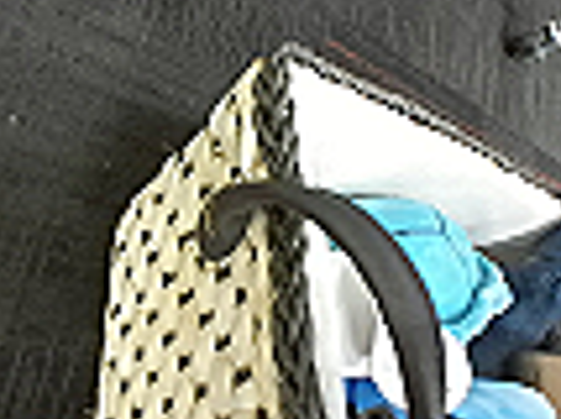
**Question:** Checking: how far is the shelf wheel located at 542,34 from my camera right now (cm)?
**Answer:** Approximately 83.8 centimeters

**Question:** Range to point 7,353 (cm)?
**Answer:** Approximately 37.5 centimeters

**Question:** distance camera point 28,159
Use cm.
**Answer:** Approximately 40.9 centimeters

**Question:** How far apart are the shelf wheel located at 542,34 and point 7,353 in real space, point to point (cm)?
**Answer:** Approximately 94.0 centimeters

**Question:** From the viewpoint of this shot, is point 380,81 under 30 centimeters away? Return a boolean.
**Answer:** False

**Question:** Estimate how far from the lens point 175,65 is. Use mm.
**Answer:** Approximately 499 millimeters

